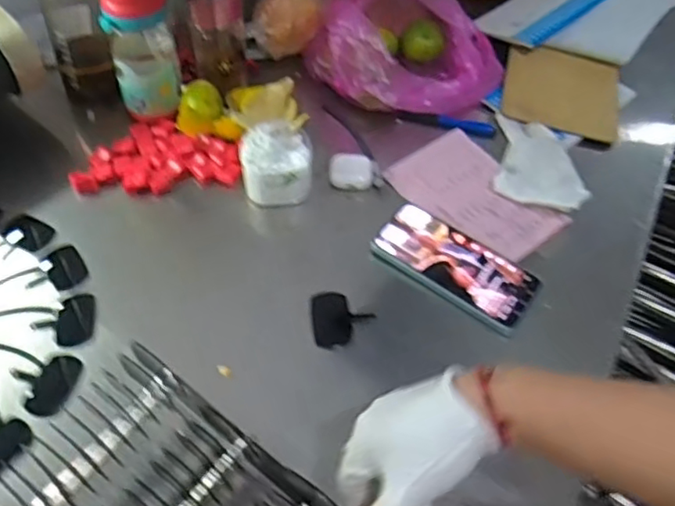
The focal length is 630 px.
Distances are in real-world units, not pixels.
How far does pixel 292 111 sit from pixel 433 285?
276 millimetres

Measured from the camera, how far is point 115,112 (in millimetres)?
788

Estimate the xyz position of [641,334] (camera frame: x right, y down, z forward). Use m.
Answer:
(0.522, 0.135, 1.144)

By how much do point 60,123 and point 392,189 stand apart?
1.489 feet

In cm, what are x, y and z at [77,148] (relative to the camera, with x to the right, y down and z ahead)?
(-35.8, -14.3, 82.2)

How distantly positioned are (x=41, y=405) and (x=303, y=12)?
55.8cm

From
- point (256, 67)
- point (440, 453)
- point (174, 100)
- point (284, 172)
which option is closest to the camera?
point (440, 453)

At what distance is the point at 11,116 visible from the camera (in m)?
0.768

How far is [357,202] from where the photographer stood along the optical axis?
0.706 m

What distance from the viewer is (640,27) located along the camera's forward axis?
0.860 meters

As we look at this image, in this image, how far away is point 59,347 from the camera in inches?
22.76

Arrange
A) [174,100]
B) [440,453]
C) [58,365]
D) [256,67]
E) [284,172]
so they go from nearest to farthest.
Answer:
1. [440,453]
2. [58,365]
3. [284,172]
4. [174,100]
5. [256,67]

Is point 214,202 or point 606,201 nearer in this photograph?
point 606,201

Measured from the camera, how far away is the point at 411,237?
2.148 ft

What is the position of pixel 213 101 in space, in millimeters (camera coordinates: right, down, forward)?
(-150, -182, 723)

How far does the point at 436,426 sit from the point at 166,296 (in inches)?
21.53

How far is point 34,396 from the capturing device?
55.1 centimetres

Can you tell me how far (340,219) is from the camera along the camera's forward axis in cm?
69.1

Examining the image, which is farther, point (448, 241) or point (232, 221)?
point (232, 221)

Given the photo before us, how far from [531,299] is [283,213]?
0.909 ft

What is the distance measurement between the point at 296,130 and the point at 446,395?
0.380m

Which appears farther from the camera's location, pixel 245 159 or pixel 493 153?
pixel 493 153

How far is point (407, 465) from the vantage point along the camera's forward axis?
417 mm
